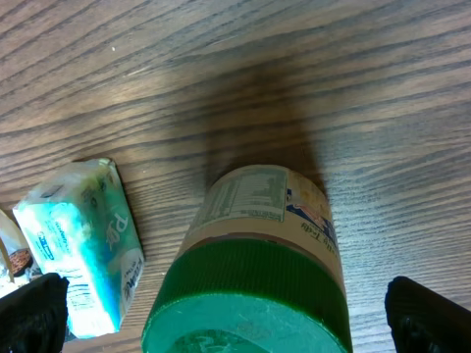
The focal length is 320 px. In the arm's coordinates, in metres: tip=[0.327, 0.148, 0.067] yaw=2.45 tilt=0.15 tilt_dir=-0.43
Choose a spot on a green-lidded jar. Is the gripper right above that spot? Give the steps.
Green-lidded jar: at (251, 298)
Spot straight below the gripper: (233, 291)
Gap right in the picture ≈ 0.007 m
Gap up in the picture ≈ 0.011 m, after correcting for the viewing angle (in raw pixels, the point is below the landing spot)
Picture right, in the arm's axes = (cos(yaw), sin(yaw)) = (cos(2.45), sin(2.45)) = (-0.770, 0.638)
Picture up, in the arm's axes = (-sin(yaw), cos(yaw)) = (-0.638, -0.770)
Move = gap right × picture right + gap up × picture up = 0.007 × (-0.770, 0.638) + 0.011 × (-0.638, -0.770) = (-0.012, -0.004) m
New position = tip + move = (0.327, 0.148) + (-0.012, -0.004) = (0.315, 0.144) m
Distance to move = √((-0.012)² + (-0.004)²) = 0.013 m
Lined up (within 0.02 m)? 0.013 < 0.02, so yes
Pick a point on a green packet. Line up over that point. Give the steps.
Green packet: at (73, 212)
Spot straight below the gripper: (233, 291)
Gap right in the picture ≈ -0.071 m
Gap up in the picture ≈ 0.001 m
Picture right, in the arm's axes = (cos(yaw), sin(yaw)) = (cos(2.45), sin(2.45)) = (-0.770, 0.638)
Picture up, in the arm's axes = (-sin(yaw), cos(yaw)) = (-0.638, -0.770)
Move = gap right × picture right + gap up × picture up = -0.071 × (-0.770, 0.638) + 0.001 × (-0.638, -0.770) = (0.054, -0.046) m
New position = tip + move = (0.327, 0.148) + (0.054, -0.046) = (0.381, 0.102) m
Distance to move = √(0.054² + (-0.046)²) = 0.071 m
Lined up already (within 0.02 m)? 0.071 ≥ 0.02, so no
